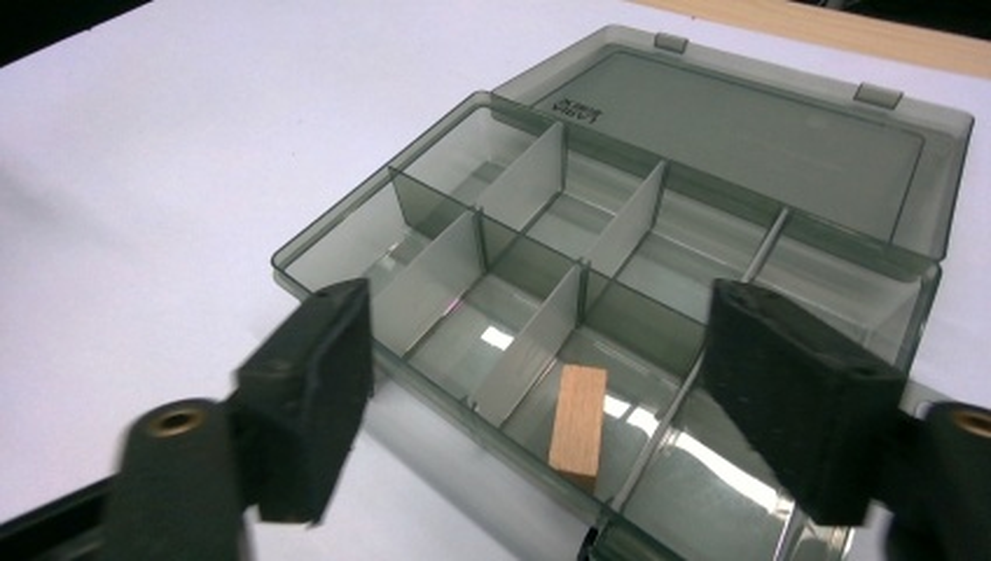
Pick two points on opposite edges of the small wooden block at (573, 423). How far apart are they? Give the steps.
Real span ≈ 1.4 cm
Opposite edges: (554, 421), (600, 427)
Apparent span = √((600 - 554)² + (427 - 421)²) = 46 px
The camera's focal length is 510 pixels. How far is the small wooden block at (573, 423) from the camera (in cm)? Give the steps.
Distance from the camera = focal length × real span / apparent span = 510 × 1.4 / 46 = 15.5 cm
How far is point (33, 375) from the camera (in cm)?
21.6
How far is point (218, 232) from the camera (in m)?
0.259
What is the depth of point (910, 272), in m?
0.172
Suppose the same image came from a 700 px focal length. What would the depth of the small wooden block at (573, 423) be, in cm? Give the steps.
Distance from the camera = focal length × real span / apparent span = 700 × 1.4 / 46 = 21.3 cm
